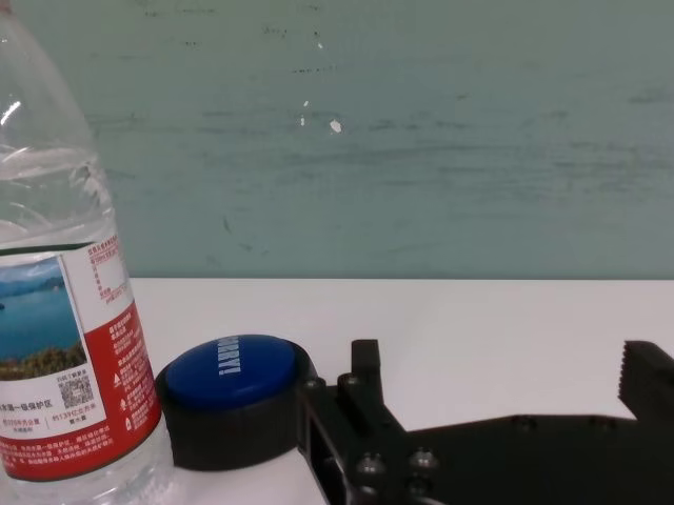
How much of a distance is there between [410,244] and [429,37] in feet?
0.501

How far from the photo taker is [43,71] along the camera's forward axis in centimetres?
22.6

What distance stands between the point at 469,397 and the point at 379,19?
0.269 m

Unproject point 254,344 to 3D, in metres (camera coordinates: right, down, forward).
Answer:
(-0.048, 0.043, 0.330)

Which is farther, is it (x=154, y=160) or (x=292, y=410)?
(x=154, y=160)

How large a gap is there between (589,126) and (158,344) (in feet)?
1.077

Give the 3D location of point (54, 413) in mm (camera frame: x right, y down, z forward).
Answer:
(-104, 54, 229)

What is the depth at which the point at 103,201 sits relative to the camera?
9.42 inches

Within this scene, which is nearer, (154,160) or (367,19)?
(367,19)

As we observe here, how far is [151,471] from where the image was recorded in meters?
0.263

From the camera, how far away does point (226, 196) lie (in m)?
0.529

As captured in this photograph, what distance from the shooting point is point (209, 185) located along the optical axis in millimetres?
531

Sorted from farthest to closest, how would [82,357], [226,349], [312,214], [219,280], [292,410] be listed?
[219,280]
[312,214]
[226,349]
[292,410]
[82,357]

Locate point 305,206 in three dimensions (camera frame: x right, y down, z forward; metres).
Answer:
(-0.033, -0.044, 0.513)

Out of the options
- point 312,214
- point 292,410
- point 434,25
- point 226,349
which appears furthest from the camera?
point 312,214

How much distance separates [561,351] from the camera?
0.372 m

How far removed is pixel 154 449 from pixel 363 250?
277 mm

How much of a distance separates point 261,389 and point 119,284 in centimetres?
8.4

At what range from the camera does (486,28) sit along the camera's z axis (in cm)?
43.2

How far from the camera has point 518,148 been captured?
45.2cm

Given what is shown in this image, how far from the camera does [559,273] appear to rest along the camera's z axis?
1.556 feet

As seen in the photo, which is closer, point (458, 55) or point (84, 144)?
point (84, 144)

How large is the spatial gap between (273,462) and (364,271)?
24.1cm
